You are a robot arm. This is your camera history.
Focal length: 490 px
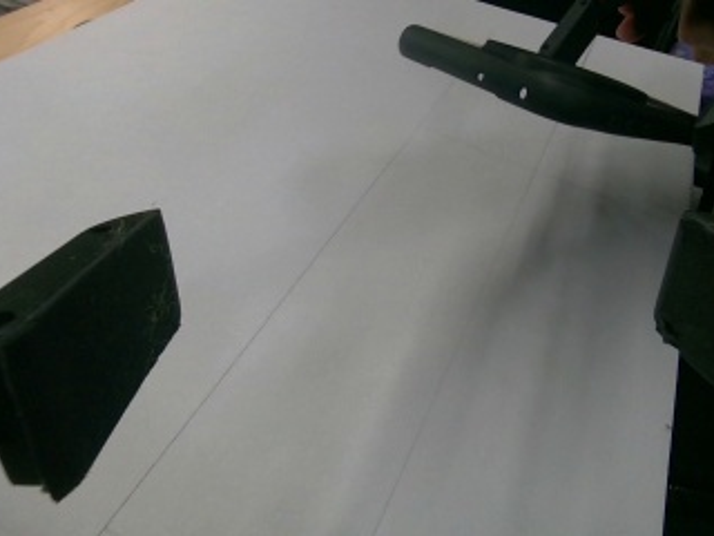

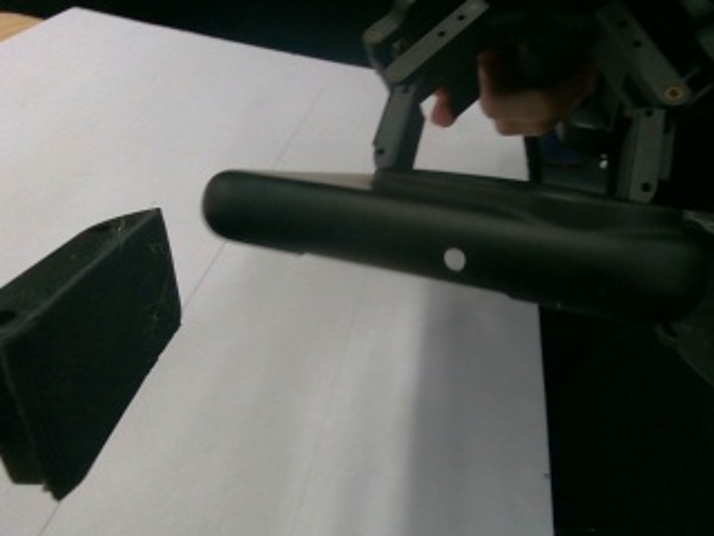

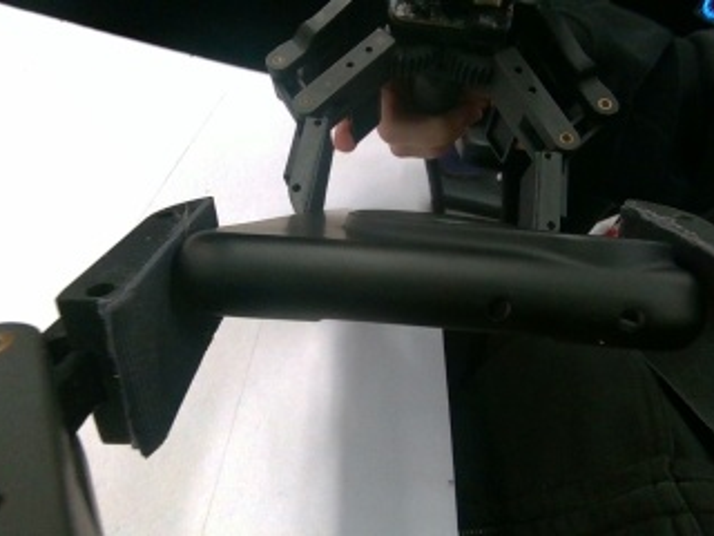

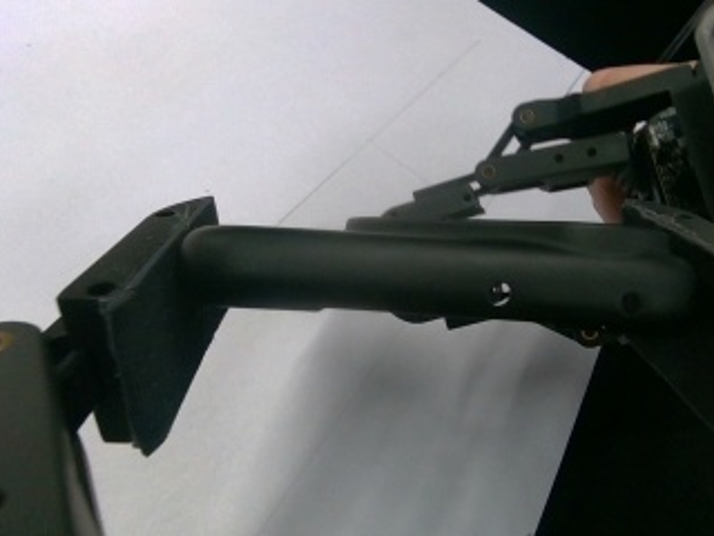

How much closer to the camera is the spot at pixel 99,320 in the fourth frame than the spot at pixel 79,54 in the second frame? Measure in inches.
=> 15.8 inches
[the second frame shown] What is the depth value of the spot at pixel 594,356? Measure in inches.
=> 10.4 inches
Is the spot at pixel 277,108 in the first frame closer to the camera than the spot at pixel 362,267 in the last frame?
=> No
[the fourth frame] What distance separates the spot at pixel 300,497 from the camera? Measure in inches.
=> 8.4 inches
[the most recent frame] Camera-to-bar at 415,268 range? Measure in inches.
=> 3.1 inches
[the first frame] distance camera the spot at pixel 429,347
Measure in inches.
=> 9.7 inches
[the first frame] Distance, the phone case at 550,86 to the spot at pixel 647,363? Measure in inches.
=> 6.9 inches
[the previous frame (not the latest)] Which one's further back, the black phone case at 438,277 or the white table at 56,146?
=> The white table
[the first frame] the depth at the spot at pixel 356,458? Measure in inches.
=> 8.2 inches
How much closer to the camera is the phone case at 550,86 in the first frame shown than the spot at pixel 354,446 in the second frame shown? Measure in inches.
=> 3.2 inches
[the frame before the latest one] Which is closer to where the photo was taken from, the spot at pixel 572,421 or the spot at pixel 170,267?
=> The spot at pixel 170,267
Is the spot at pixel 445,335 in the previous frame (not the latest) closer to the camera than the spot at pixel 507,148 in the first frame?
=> Yes
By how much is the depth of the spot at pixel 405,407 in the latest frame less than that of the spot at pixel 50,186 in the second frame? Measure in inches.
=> 3.5 inches
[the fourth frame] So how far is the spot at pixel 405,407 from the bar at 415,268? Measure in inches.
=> 7.1 inches
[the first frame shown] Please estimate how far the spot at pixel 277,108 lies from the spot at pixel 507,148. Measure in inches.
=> 6.8 inches
